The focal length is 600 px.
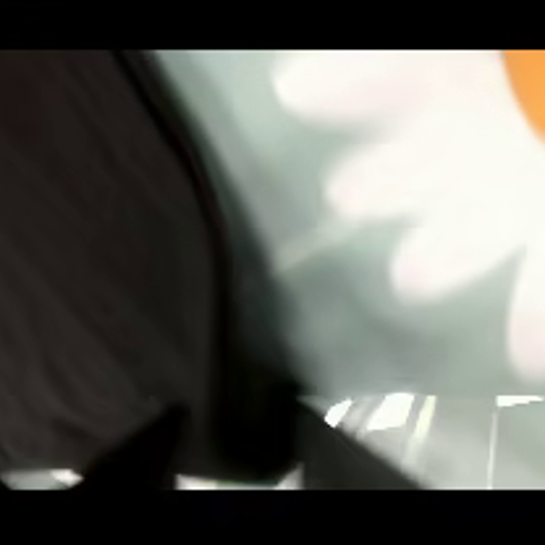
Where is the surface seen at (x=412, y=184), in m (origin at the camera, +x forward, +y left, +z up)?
(0.122, -0.028, 0.017)

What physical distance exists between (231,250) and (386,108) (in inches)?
2.63

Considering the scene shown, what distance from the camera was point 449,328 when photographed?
0.463ft

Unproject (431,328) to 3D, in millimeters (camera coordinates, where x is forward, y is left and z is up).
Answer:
(144, -37, -13)

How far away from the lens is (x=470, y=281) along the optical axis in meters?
0.128

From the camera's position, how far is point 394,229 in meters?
0.134

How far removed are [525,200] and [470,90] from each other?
0.074 feet

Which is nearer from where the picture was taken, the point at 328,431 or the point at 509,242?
the point at 509,242

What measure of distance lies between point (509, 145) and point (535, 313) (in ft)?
0.120

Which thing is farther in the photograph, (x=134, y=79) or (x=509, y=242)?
(x=134, y=79)

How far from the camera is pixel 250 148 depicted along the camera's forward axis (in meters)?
0.146

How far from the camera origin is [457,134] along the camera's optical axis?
112mm

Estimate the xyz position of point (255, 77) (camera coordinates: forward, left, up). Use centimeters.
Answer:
(13.2, 0.4, 4.2)

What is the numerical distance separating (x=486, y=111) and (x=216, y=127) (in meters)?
0.066

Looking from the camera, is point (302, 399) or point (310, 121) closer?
point (310, 121)

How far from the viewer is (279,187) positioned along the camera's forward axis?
0.481ft

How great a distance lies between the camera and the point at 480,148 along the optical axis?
0.364 ft

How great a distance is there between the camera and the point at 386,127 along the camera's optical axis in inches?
4.65

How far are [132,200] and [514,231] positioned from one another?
11.0cm

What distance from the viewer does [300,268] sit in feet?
0.516

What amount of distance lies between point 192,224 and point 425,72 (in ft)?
0.274
